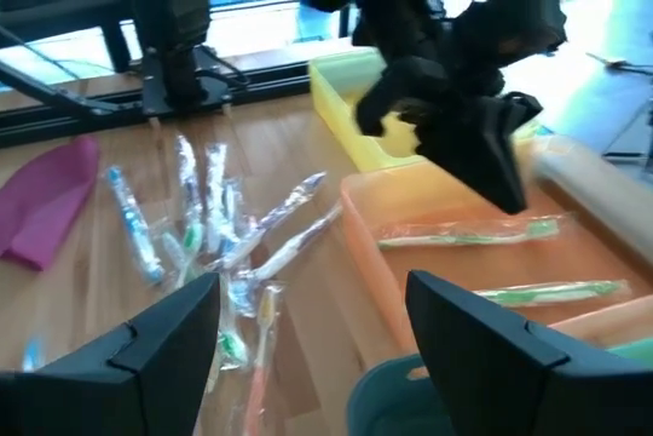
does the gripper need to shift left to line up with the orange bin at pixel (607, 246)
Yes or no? No.
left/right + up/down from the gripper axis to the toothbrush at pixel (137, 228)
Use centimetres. Left 16.3 centimetres; down 9.8 centimetres.
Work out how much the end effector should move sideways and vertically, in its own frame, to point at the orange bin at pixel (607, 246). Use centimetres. Right 29.8 centimetres; down 10.1 centimetres.
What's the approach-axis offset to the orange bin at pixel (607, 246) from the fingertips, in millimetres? 242 millimetres.
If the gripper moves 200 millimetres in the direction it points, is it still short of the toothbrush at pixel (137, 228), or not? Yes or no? Yes.
